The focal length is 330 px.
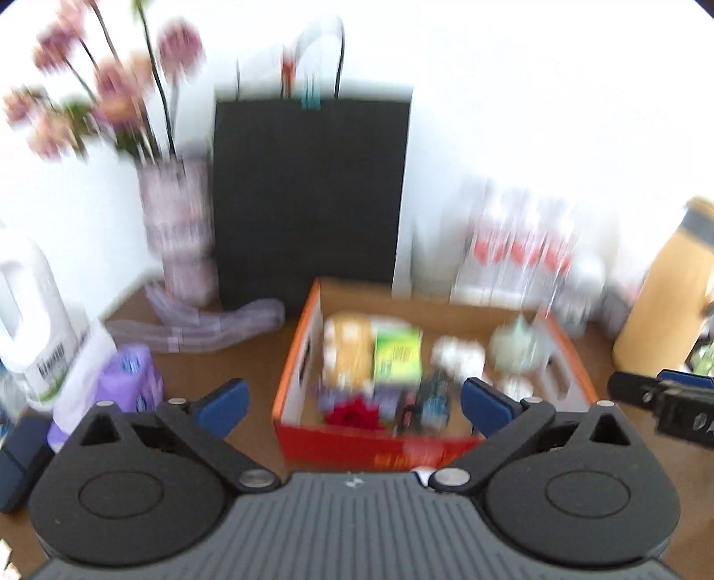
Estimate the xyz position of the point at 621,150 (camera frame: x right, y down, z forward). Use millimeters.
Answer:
(456, -256, 392)

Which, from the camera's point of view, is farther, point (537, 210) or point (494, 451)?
point (537, 210)

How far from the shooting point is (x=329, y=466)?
0.288 metres

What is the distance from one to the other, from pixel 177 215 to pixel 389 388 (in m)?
0.365

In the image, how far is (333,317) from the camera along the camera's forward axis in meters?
0.460

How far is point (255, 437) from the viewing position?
314 mm

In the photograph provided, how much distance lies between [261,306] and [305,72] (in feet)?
1.152

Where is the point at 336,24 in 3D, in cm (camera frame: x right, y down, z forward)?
(-2.8, -39.2, 35.7)

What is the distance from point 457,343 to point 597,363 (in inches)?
10.16

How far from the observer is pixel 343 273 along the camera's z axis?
1.451ft

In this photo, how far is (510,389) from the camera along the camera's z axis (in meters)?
0.375

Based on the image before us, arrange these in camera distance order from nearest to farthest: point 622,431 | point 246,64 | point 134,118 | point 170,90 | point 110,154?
1. point 622,431
2. point 134,118
3. point 170,90
4. point 246,64
5. point 110,154

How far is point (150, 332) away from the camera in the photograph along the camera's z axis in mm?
431

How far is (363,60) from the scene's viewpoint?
38.7cm

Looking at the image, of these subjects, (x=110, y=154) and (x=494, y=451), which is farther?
(x=110, y=154)

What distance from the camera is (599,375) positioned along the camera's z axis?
0.410 metres

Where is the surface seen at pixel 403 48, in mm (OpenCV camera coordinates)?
(68, -355, 372)

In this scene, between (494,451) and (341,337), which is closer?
(494,451)

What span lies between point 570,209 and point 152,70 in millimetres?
611

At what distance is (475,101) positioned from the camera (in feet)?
1.317

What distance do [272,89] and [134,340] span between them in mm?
404

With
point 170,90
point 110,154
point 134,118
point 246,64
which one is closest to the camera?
point 134,118

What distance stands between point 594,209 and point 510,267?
0.682ft
